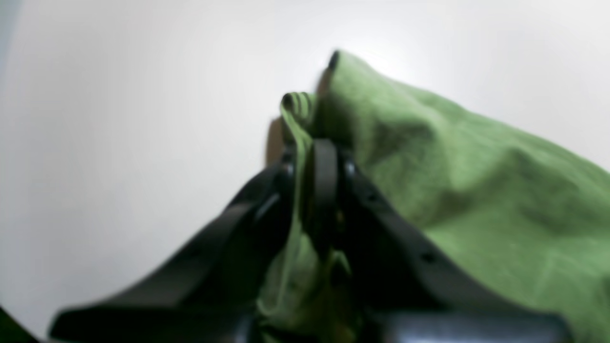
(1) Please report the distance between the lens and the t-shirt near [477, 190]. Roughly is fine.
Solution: 14cm
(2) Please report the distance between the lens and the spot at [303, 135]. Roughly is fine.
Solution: 12cm
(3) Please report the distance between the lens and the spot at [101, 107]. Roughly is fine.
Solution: 13cm
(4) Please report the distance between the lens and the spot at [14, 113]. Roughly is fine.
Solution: 12cm
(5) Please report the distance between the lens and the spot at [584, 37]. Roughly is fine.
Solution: 17cm
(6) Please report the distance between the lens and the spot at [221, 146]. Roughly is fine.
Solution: 13cm
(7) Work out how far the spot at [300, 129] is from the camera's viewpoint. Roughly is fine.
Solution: 13cm
